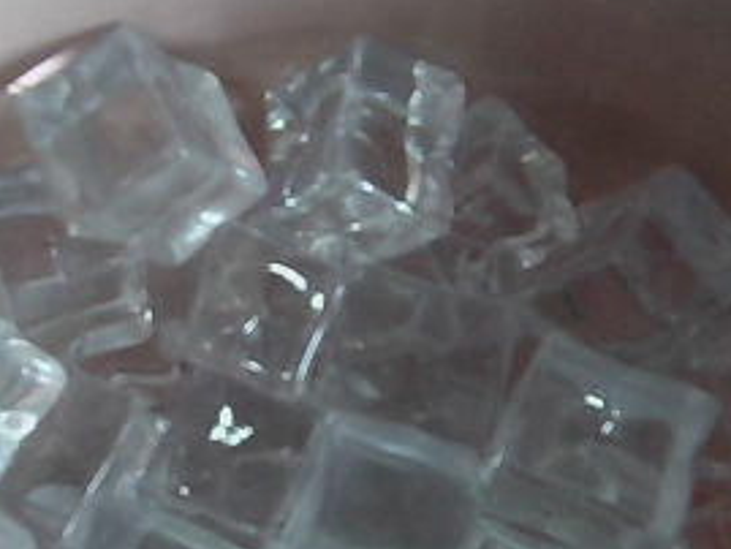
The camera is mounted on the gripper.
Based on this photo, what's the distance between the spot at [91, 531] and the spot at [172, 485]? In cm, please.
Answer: approximately 1.2 cm
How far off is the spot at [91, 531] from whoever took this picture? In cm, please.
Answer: approximately 16.3 cm
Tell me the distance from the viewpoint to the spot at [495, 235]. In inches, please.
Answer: approximately 6.9 in
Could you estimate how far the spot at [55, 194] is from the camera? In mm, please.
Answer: approximately 162 mm
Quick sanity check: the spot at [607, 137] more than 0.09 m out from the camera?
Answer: yes
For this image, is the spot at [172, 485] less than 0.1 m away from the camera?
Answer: no
